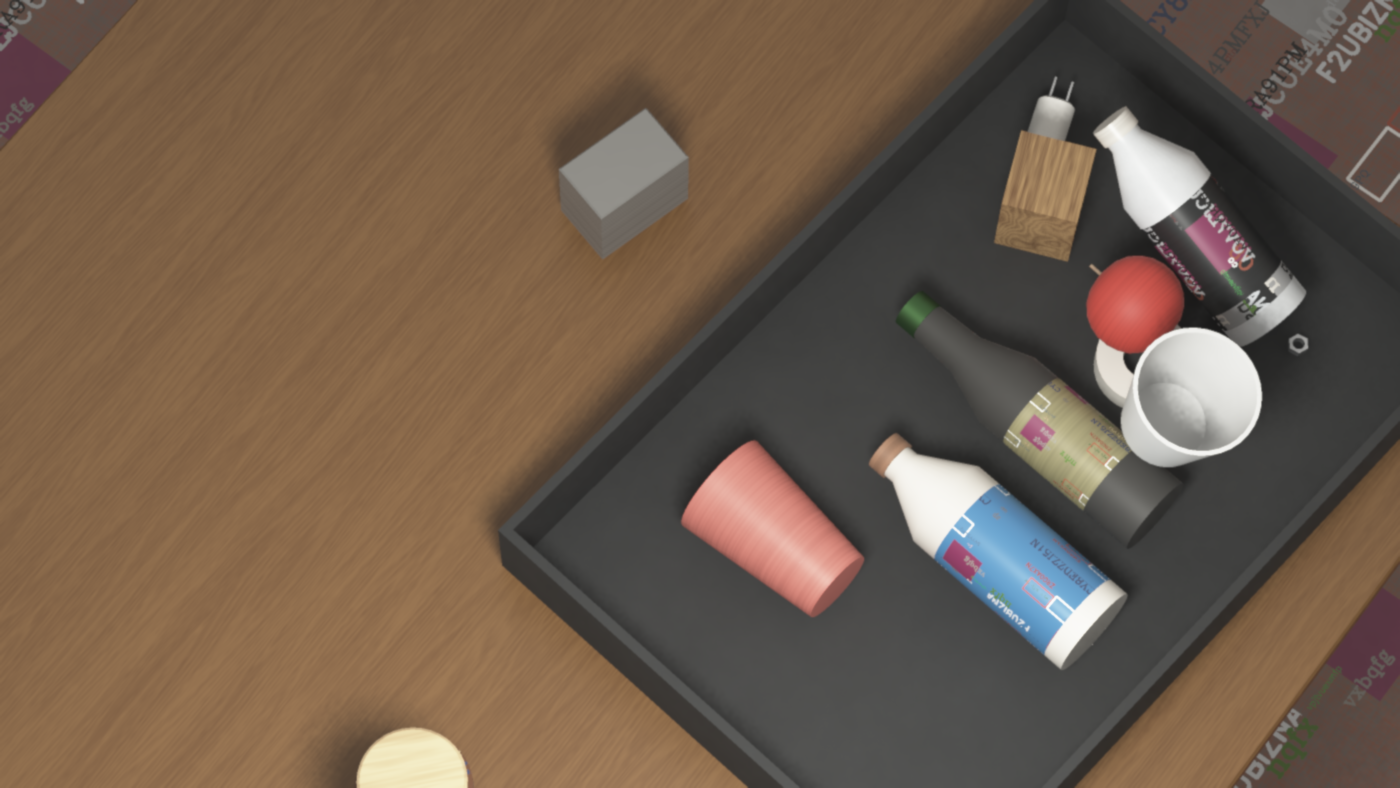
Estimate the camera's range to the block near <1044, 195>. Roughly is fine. 2.9m
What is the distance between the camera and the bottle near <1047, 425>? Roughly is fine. 2.8m
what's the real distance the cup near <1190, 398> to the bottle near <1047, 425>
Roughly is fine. 0.1m
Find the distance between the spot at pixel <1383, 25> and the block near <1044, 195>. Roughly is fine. 1.1m
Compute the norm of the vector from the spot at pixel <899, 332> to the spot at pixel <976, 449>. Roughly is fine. 0.1m
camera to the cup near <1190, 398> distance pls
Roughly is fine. 2.8m
